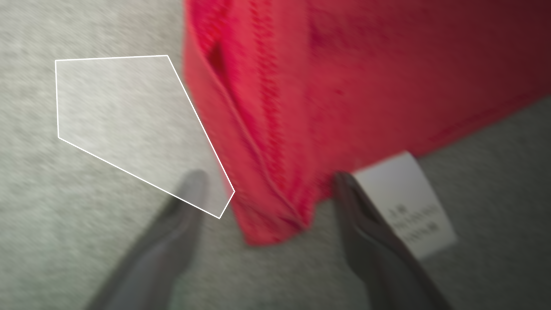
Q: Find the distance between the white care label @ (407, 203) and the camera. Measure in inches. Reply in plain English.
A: The white care label @ (407, 203) appears at a camera distance of 4.0 inches.
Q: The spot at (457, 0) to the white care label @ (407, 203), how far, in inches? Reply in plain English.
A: From the spot at (457, 0) to the white care label @ (407, 203) it is 3.1 inches.
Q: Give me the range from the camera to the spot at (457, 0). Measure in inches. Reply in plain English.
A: Judging by eye, the spot at (457, 0) is 4.7 inches from the camera.
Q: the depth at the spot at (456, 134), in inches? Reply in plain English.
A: Relative to the camera, the spot at (456, 134) sits at a depth of 4.6 inches.
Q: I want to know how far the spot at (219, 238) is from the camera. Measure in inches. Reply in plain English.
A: Judging by eye, the spot at (219, 238) is 3.7 inches from the camera.
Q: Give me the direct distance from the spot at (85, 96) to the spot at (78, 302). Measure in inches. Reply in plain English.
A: In the real scene, the spot at (85, 96) and the spot at (78, 302) are separated by 2.5 inches, point to point.
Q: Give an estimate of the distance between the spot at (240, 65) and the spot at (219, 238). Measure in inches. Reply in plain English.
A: Measured point to point, the spot at (240, 65) and the spot at (219, 238) are 2.0 inches apart.
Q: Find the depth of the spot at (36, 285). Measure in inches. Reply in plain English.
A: The spot at (36, 285) lies at roughly 3.1 inches from the camera.
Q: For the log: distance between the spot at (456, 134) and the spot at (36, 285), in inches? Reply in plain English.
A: From the spot at (456, 134) to the spot at (36, 285) it is 5.6 inches.
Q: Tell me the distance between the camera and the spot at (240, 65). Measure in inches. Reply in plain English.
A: Judging by eye, the spot at (240, 65) is 3.6 inches from the camera.
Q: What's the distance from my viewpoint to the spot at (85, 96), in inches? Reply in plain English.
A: The spot at (85, 96) sits 3.9 inches from the camera.
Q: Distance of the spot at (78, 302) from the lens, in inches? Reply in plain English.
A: From the lens, the spot at (78, 302) is about 3.2 inches away.
